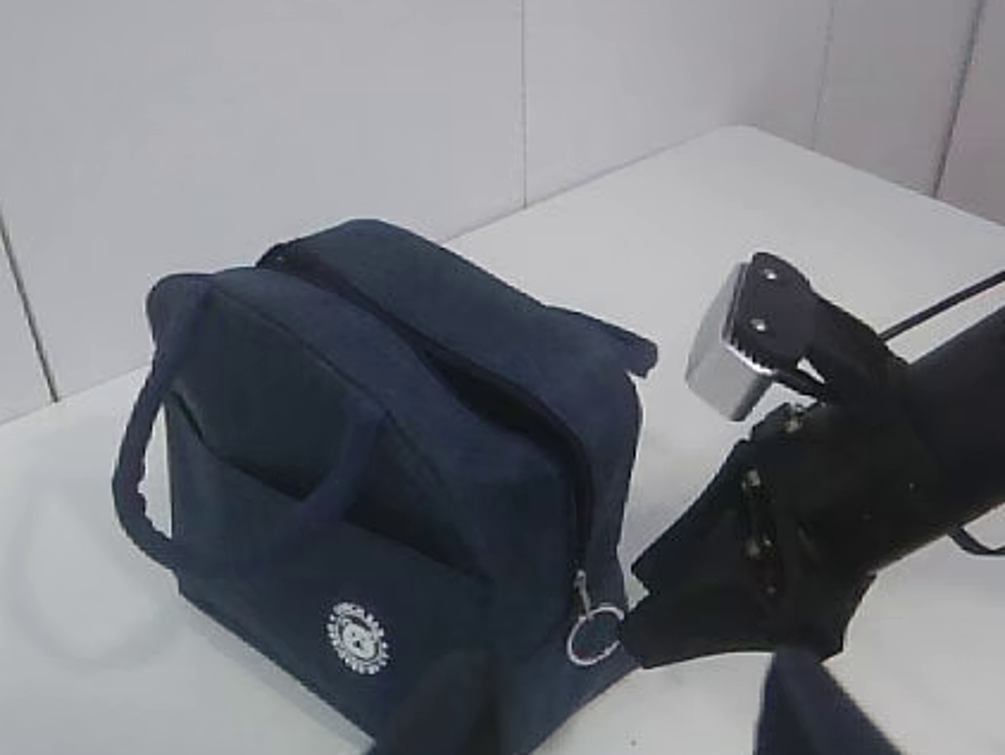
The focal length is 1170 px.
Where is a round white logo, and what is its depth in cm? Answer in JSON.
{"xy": [358, 641], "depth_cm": 49.8}
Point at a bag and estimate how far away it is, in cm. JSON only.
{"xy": [401, 439], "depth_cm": 43.5}
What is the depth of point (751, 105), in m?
1.11
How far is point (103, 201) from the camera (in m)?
0.68
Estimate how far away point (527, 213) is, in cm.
94.1
